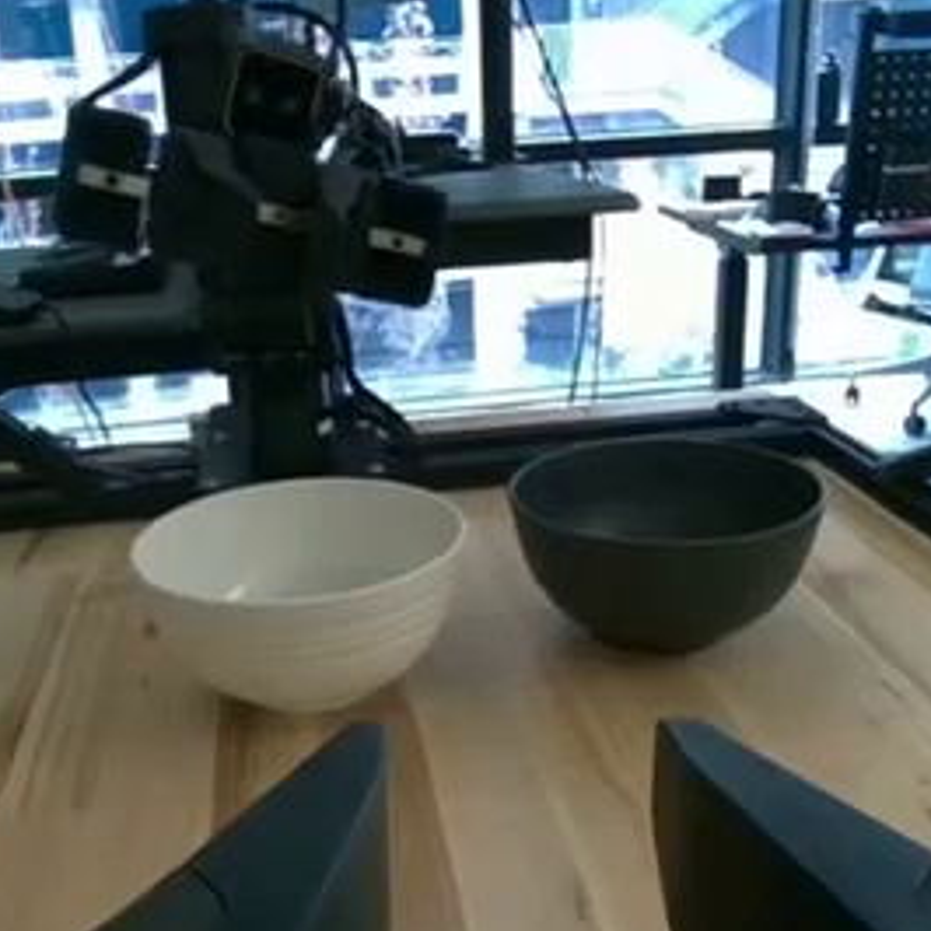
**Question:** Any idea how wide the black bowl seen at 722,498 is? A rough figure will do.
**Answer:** 13 centimetres

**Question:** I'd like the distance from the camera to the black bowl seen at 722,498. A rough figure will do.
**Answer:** 61 centimetres

